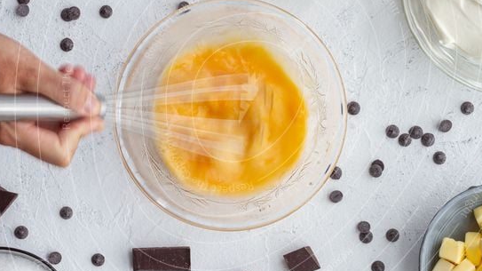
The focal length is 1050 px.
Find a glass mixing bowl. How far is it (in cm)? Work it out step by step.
Pixel: (294, 62)
Edges: (185, 220), (276, 7)
Size in the image = sqrt((276 - 185)^2 + (220 - 7)^2) = 232 px
True size ≈ 20.9 cm
Distance = focal length * true size / size in the image = 1050 * 20.9 / 232 = 94.6 cm
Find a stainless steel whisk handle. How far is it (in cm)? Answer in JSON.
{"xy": [17, 108], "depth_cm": 85.5}
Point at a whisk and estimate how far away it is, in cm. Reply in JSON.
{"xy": [143, 111], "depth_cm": 93.5}
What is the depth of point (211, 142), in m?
0.919
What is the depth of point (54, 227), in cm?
96.7
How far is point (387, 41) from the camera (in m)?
0.969
